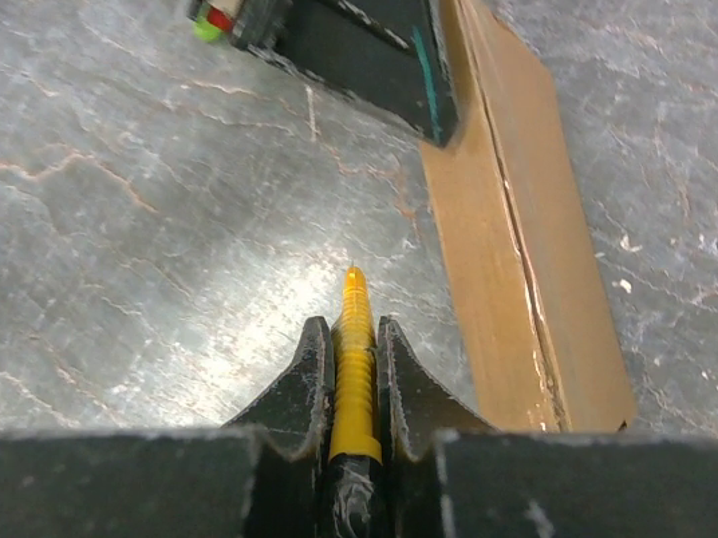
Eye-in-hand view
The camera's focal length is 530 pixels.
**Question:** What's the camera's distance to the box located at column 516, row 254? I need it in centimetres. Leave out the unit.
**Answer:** 18.1

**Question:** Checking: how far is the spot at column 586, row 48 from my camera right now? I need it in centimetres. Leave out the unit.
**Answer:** 32.1

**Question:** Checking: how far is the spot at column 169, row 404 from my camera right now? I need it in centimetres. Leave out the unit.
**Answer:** 33.4

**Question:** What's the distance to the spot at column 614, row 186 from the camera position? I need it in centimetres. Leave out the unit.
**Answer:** 30.8

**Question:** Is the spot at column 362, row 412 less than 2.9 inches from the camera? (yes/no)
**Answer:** no

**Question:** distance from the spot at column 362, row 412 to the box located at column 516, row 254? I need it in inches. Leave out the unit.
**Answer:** 4.1

